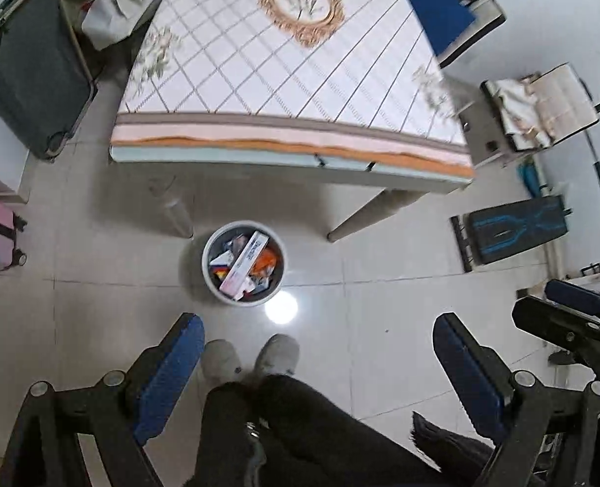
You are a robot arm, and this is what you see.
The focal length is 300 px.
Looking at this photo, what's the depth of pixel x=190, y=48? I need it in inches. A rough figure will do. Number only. 17
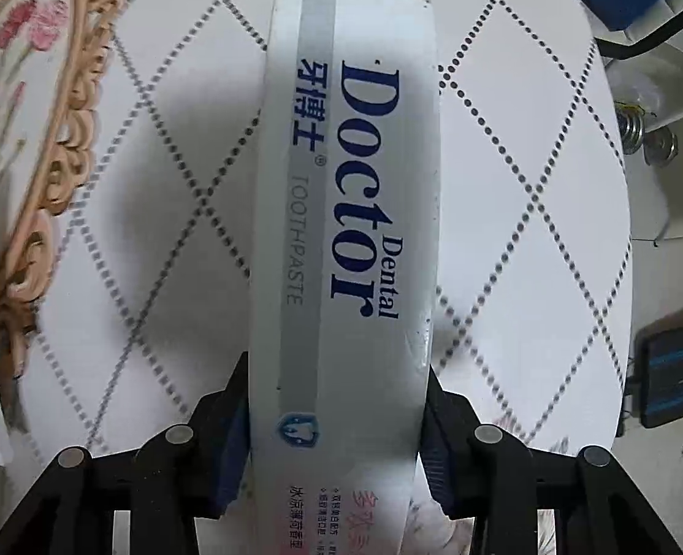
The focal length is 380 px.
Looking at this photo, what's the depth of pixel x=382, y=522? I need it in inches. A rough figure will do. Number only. 3
